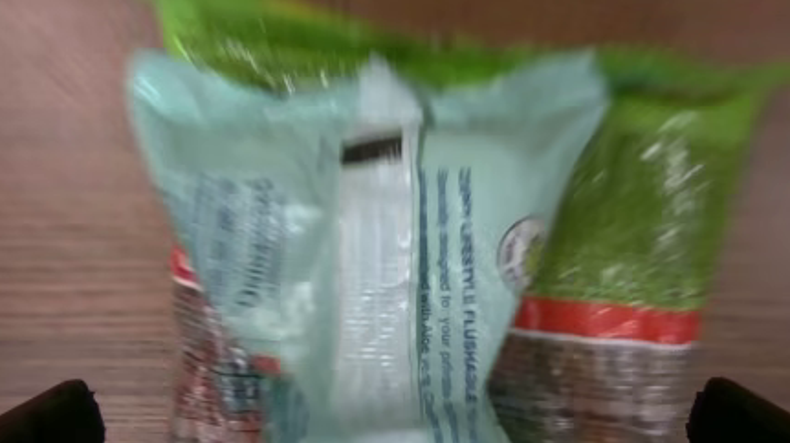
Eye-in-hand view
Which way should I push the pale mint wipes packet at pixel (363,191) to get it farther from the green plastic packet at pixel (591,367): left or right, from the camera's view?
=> Left.
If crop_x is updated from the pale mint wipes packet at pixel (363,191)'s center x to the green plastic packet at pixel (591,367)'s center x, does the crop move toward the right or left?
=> Right.
